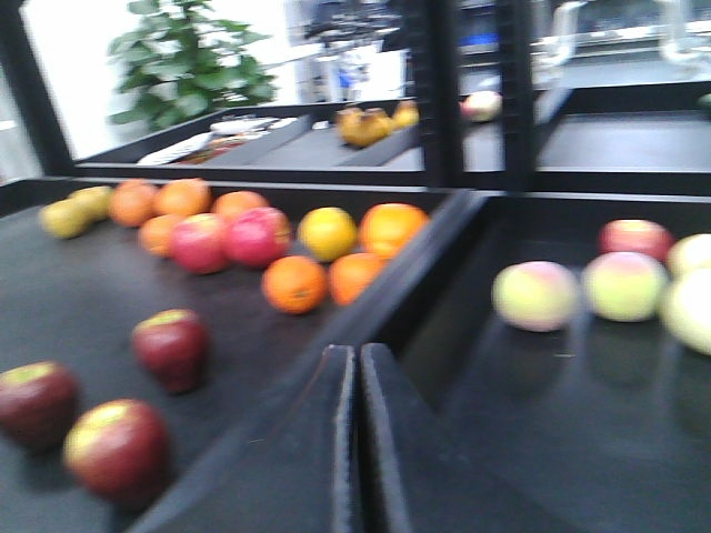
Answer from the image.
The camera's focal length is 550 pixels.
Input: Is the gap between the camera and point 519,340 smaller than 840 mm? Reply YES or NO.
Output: YES
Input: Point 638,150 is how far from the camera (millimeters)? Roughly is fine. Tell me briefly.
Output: From where the picture was taken, point 638,150 is about 1129 mm away.
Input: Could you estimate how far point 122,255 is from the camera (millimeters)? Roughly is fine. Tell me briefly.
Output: Seen from the camera, point 122,255 lies at a depth of 1002 mm.
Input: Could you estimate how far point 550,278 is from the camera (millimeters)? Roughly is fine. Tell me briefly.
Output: The distance between the lens and point 550,278 is 593 mm.
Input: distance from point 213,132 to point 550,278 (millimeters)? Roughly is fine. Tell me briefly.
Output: The estimated distance from point 550,278 to point 213,132 is 1486 mm.
